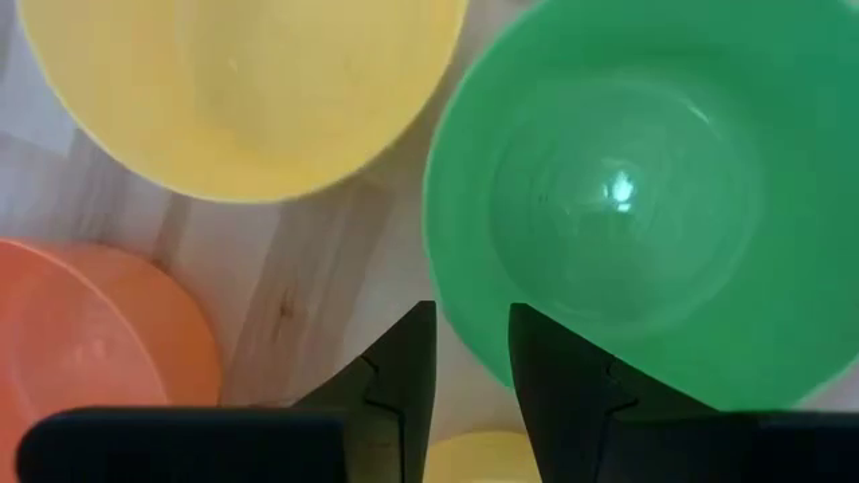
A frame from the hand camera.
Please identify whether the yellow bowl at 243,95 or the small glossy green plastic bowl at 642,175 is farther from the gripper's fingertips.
yellow bowl

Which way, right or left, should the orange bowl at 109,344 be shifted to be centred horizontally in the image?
right

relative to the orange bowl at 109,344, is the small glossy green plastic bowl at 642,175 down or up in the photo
up

